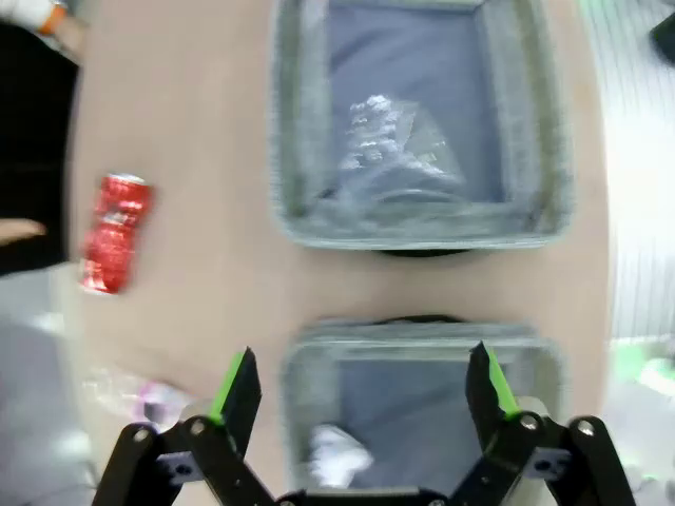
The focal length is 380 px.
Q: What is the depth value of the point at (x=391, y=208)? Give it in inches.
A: About 12.8 inches
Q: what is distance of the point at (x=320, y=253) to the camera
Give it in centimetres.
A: About 34.5 centimetres
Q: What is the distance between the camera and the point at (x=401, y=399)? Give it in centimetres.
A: About 33.7 centimetres
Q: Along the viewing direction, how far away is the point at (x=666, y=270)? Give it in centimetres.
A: About 42.1 centimetres
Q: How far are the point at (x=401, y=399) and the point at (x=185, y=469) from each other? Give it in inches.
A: About 10.8 inches
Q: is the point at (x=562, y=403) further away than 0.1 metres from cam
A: Yes
